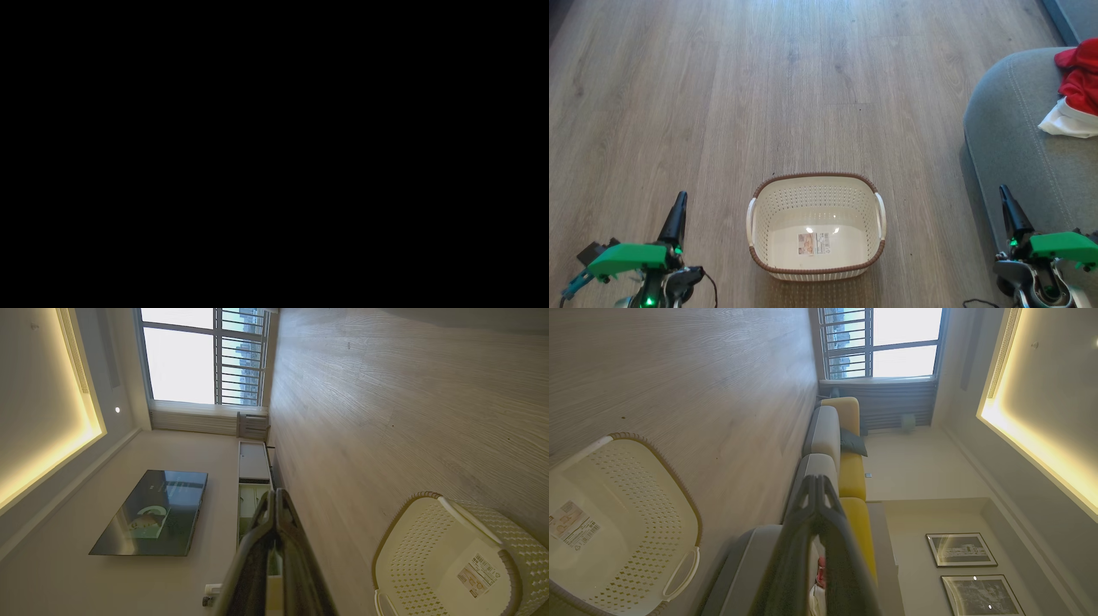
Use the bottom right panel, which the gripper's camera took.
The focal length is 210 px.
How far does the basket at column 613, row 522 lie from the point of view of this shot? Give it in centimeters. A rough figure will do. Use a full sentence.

The basket at column 613, row 522 is at a depth of 42 cm.

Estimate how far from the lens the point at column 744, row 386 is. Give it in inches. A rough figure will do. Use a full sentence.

From the viewpoint of this photo, the point at column 744, row 386 is 41 in away.

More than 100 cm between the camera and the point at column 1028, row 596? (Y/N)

Y

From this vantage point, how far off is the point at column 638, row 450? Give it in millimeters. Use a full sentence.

From the viewpoint of this photo, the point at column 638, row 450 is 366 mm away.

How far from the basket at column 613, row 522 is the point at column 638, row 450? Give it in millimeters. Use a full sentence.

The Euclidean distance from the point at column 638, row 450 to the basket at column 613, row 522 measures 191 mm.

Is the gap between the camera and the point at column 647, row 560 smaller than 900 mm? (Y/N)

Y

